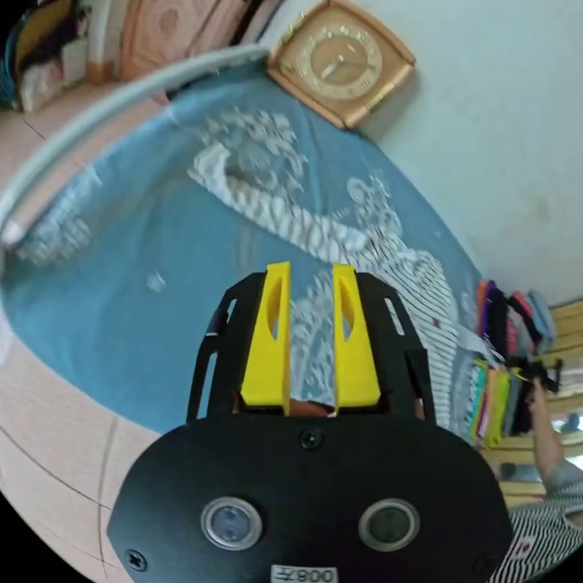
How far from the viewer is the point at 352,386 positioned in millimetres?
67

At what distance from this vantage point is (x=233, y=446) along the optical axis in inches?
1.93

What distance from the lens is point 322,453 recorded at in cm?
4.7

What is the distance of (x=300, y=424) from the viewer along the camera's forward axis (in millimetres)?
53

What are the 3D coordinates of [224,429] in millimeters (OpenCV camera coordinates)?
(-19, 38, 52)

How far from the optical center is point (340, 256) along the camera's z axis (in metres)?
0.475

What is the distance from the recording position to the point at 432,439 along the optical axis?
0.044 m

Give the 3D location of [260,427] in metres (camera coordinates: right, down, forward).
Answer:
(-0.009, 0.037, 0.053)

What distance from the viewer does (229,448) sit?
49 millimetres

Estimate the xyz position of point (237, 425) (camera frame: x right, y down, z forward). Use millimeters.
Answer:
(-15, 37, 53)

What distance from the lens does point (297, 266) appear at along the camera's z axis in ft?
1.392

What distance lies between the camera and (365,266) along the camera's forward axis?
0.502 metres
